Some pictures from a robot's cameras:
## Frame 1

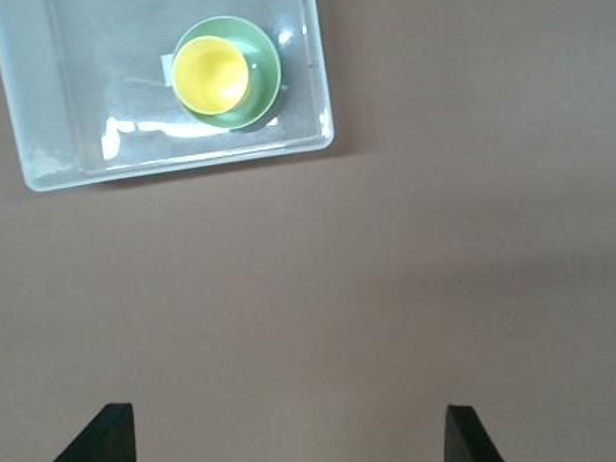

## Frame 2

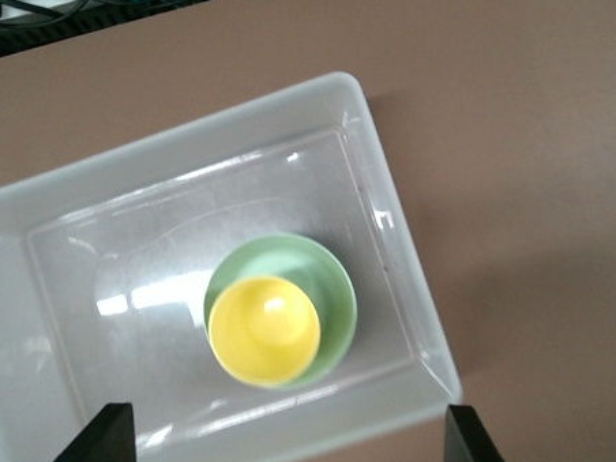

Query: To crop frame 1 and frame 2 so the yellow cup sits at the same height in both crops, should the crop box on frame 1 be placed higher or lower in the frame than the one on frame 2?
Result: Higher
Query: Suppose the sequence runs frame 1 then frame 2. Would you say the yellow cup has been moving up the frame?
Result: No
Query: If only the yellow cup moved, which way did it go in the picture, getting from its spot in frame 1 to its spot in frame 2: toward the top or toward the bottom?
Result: Toward the bottom
